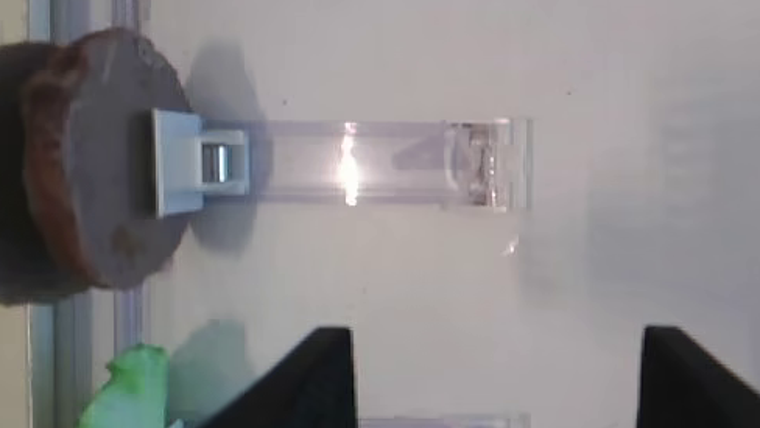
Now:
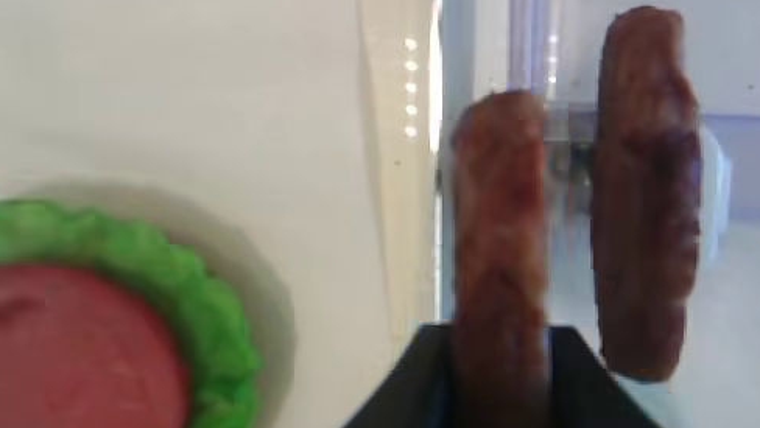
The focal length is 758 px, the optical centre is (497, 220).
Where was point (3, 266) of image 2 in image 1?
out of view
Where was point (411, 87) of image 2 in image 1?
hidden
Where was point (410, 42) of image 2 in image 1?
hidden
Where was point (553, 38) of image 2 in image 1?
hidden
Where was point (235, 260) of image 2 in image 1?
out of view
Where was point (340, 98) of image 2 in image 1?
out of view
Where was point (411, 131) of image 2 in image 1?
hidden
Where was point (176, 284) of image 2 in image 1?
out of view
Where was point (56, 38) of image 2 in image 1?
out of view
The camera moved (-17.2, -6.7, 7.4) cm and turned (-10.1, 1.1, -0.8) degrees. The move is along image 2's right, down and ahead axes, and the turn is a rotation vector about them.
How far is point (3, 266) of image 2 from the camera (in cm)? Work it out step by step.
Match in image 1: out of view, so can't triangulate
Estimated depth ~ 22.4 cm
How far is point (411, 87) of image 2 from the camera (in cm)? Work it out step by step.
Match in image 1: hidden, so can't triangulate
Estimated depth ~ 23.7 cm
